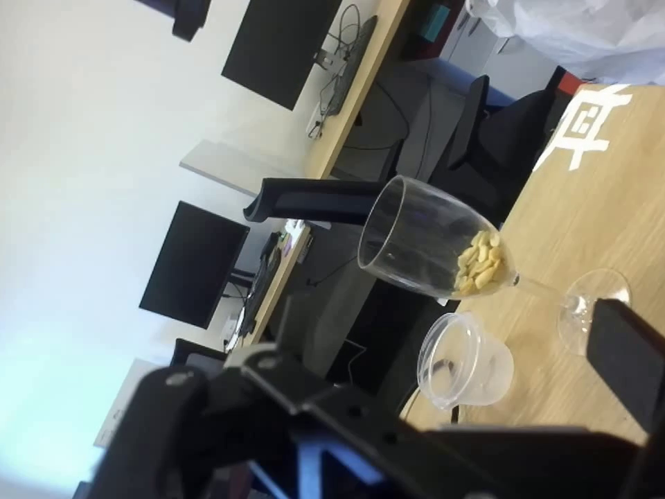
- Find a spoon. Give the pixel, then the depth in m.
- I can't answer that: there isn't a spoon in the photo.
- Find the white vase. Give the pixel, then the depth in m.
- I can't answer that: there isn't a white vase in the photo.
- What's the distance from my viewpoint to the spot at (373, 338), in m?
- Close to 3.35 m.
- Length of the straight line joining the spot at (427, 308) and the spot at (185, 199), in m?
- Around 1.49 m, point to point.
